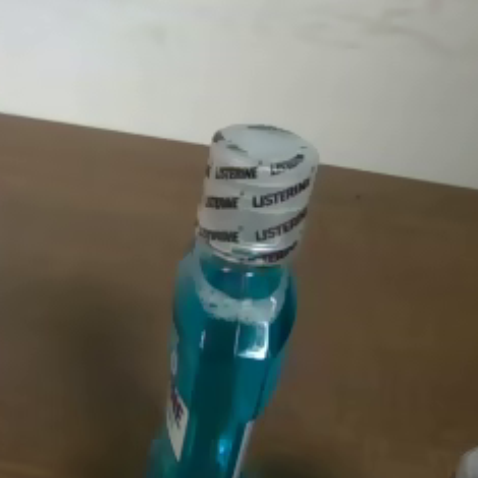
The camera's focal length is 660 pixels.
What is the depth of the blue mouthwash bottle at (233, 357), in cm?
19.6
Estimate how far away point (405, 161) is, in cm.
62.3
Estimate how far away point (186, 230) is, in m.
0.48
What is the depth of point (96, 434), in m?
0.31
